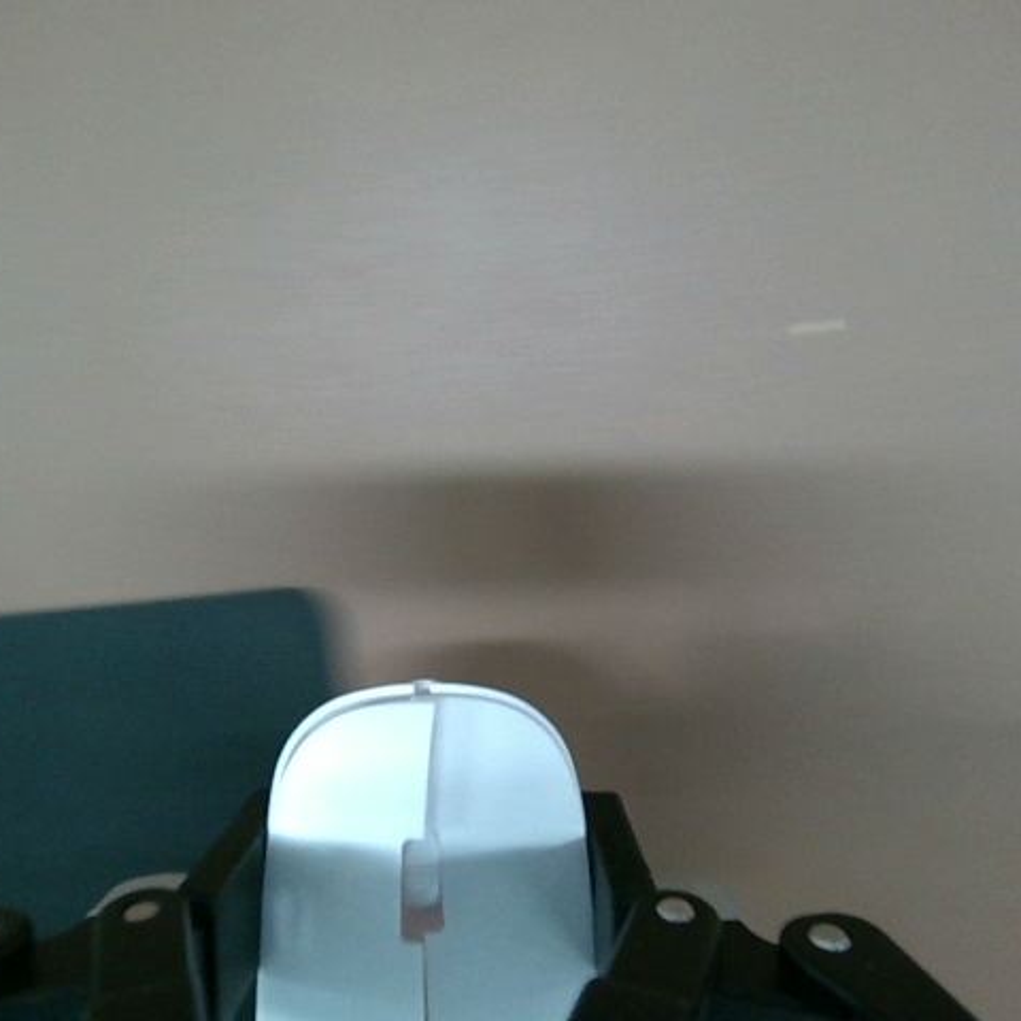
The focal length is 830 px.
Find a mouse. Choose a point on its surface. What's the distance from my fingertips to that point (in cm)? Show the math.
Where the fingertips would meet: at (433, 831), depth ~ 16.4 cm
Mouse: at (420, 841), depth ~ 13.4 cm
Forward = object depth - fingertip depth = 13.4 - 16.4 = -3.0 cm
Right of the fingertips ~ 0.0 cm
Down from the fingertips ~ -1.0 cm
Total distance = sqrt(forward**2 + right**2 + down**2) = sqrt((-3.0)**2 + 0.0**2 + (-1.0)**2) = 3.2 cm
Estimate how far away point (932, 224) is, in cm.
19.1
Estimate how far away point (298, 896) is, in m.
0.133
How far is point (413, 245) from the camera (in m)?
0.196
